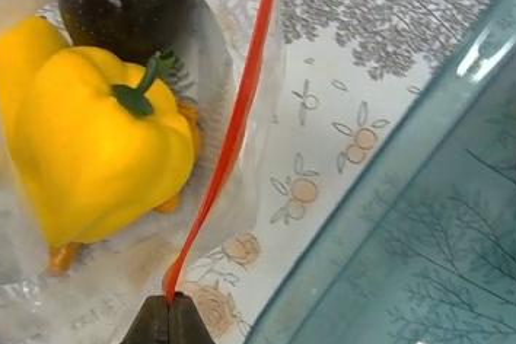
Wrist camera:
Prompt: Not the length, the width: how wide is the yellow pepper near (105, 143)? Report lengths in inches.
Response: 3.0

Prompt: For this image, determine the depth of the yellow pepper near (105, 143). Report lengths in inches.
Response: 8.8

Prompt: Along the viewing direction, how far away is the green fruit? Report lengths in inches.
Response: 10.3

